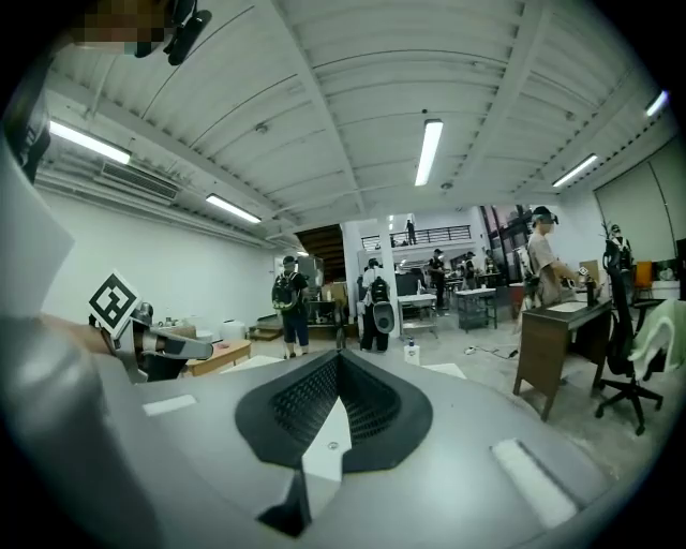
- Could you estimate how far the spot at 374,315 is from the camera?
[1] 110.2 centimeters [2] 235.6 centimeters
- [2]
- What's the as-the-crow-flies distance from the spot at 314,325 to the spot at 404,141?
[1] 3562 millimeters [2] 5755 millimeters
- [1]
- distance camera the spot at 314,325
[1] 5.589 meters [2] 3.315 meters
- [2]
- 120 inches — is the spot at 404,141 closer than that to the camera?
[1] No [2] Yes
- [2]
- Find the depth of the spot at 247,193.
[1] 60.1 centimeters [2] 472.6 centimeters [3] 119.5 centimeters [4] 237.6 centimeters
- [4]
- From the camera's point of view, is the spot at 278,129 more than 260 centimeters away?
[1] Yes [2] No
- [2]
